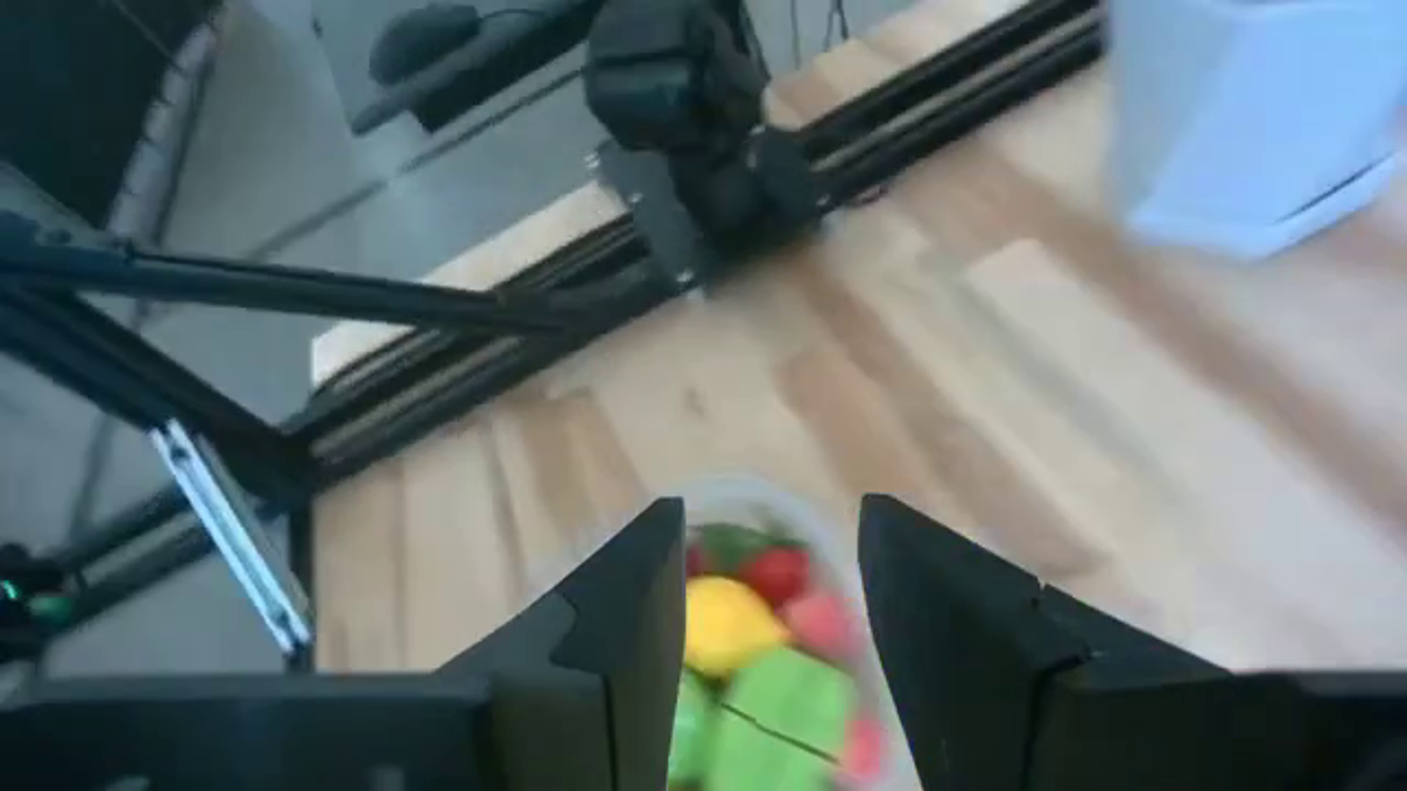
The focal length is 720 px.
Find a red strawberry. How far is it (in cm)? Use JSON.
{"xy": [774, 572], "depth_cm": 31.4}
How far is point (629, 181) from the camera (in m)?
0.546
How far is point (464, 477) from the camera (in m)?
0.461
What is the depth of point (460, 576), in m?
0.417
